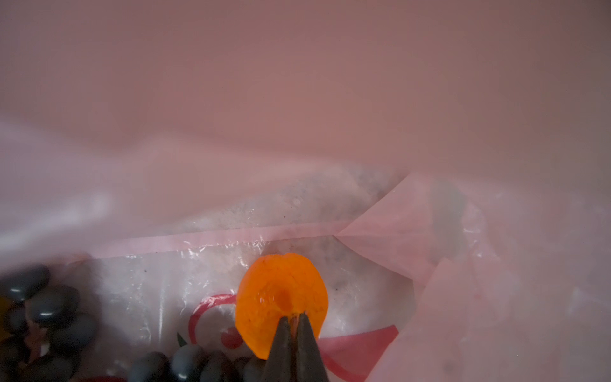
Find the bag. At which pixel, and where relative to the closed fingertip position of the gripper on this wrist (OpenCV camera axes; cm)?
(298,99), offset (0.3, -12.4, 6.5)

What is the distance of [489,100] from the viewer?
0.184 meters

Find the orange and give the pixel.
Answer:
(281, 294)

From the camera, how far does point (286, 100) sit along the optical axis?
158mm

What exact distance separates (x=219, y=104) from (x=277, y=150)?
0.167 feet

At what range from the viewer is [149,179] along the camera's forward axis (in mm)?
142

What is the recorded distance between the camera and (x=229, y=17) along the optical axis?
0.155 metres

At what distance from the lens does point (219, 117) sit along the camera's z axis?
0.151m

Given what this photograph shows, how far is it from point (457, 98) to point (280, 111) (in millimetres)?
150

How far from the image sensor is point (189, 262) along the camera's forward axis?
0.471 feet

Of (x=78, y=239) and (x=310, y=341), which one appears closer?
(x=310, y=341)

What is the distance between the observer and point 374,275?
16.2 centimetres

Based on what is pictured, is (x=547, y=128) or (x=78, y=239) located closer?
(x=78, y=239)

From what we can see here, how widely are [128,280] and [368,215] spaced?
0.169 metres

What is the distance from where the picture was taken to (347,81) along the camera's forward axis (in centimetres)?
16.6

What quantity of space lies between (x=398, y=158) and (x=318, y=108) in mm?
73

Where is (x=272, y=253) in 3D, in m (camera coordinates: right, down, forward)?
(-0.015, 0.032, 0.152)

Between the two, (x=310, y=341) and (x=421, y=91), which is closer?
(x=310, y=341)

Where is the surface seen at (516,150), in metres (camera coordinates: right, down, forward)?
(0.192, -0.045, 0.185)
